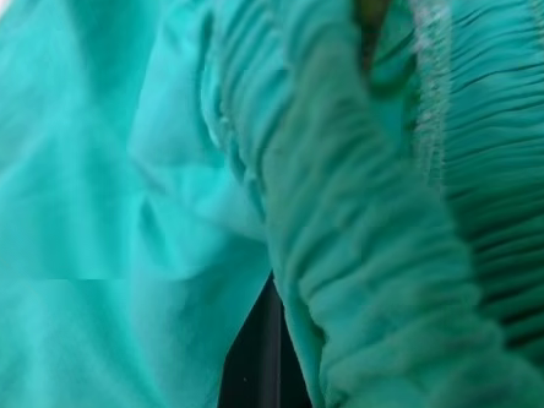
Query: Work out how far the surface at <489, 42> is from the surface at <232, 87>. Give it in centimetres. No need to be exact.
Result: about 6 centimeters
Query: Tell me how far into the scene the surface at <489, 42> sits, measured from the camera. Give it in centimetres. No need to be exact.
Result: about 10 centimeters
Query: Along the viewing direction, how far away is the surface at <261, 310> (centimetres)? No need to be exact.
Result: about 7 centimeters
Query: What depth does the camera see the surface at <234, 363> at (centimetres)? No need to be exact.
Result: about 7 centimeters
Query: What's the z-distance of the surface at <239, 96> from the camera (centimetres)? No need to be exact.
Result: about 7 centimeters
